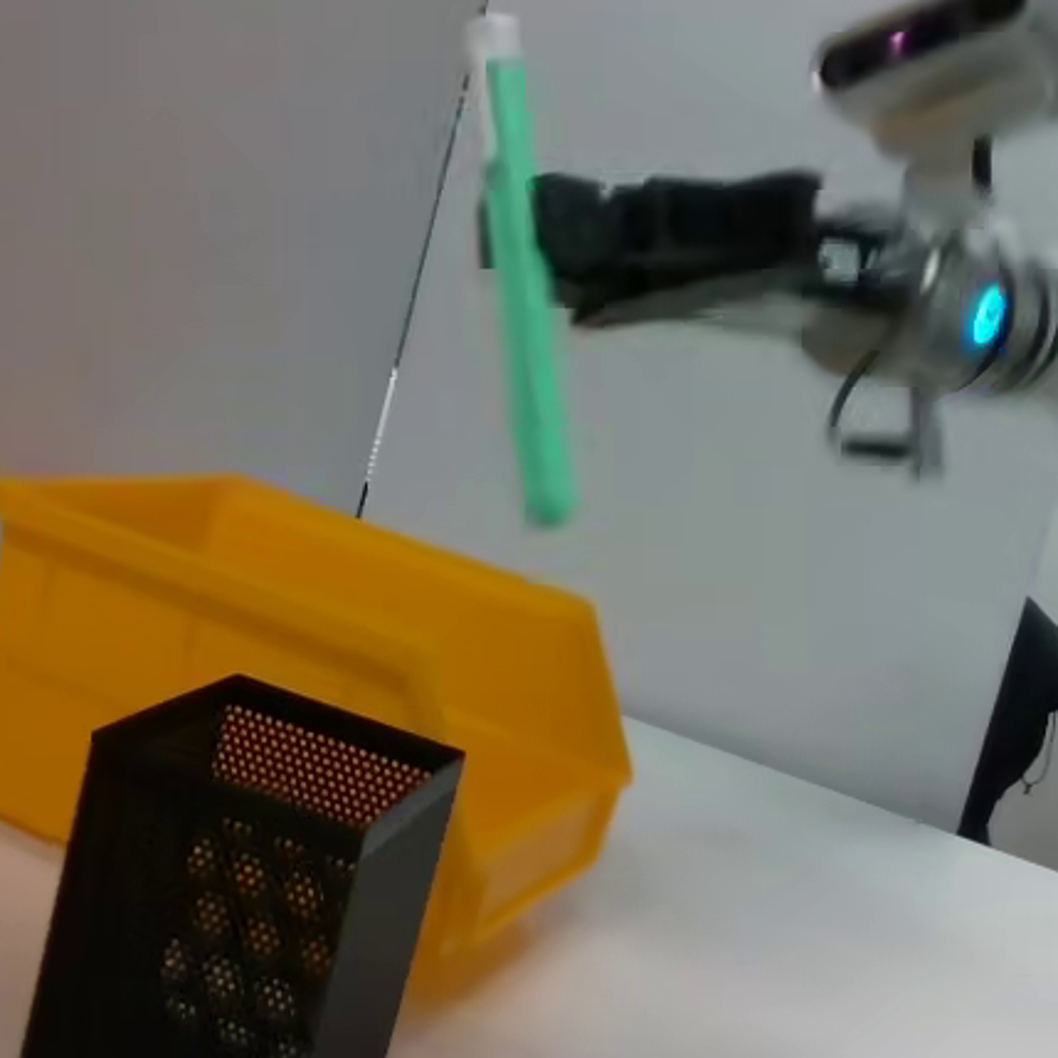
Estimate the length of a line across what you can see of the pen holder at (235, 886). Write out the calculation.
True size ≈ 9.4 cm
Opposite edges: (67, 852), (418, 931)
Size in the image = sqrt((418 - 67)^2 + (931 - 852)^2) = 360 px
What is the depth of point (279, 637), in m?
0.483
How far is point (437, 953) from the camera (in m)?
0.469
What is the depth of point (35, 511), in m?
0.512
